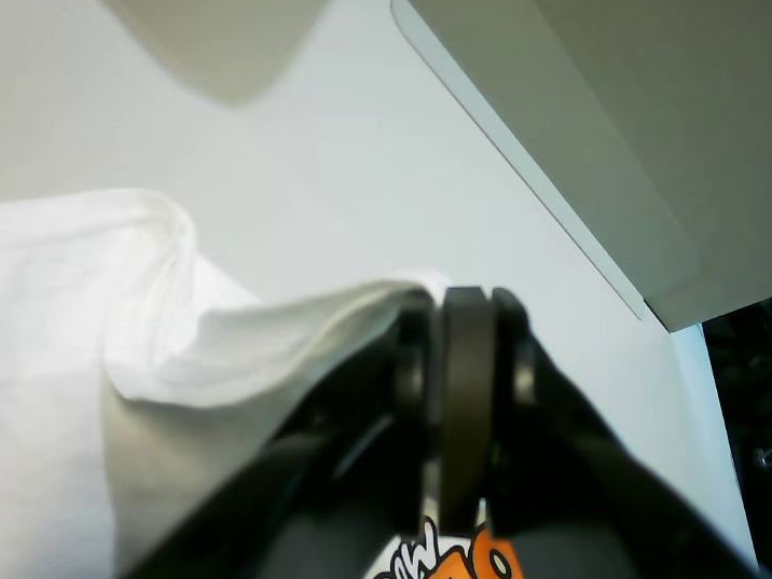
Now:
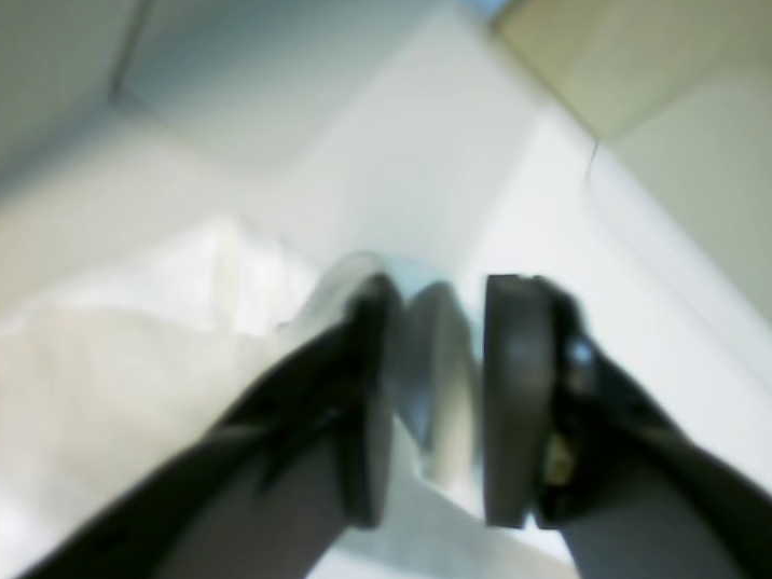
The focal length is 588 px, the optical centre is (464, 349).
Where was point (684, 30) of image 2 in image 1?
out of view
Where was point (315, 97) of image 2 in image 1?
out of view
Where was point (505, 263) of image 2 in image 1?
[381, 17]
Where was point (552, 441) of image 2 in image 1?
on the gripper
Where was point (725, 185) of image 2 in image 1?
out of view
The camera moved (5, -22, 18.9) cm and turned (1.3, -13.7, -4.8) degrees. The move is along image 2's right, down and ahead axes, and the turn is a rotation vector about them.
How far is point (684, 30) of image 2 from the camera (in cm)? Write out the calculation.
Same point in image 1: out of view, so can't triangulate
Estimated depth: about 27.5 cm
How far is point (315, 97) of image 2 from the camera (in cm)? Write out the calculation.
Same point in image 1: out of view, so can't triangulate
Estimated depth: about 26.4 cm
